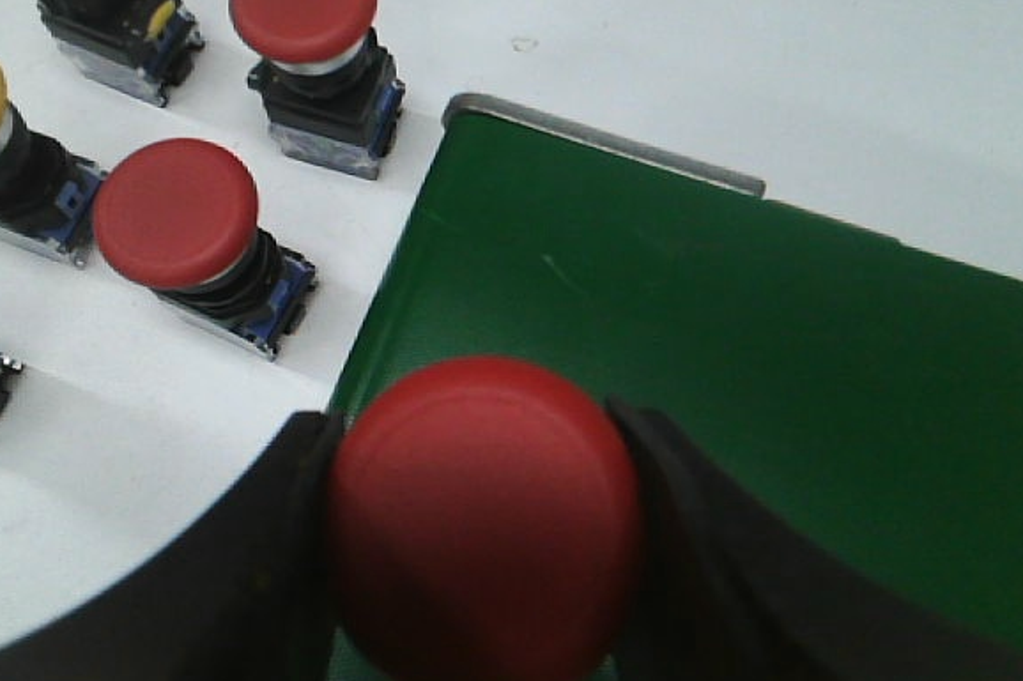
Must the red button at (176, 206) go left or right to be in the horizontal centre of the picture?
right
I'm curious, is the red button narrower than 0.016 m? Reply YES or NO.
NO
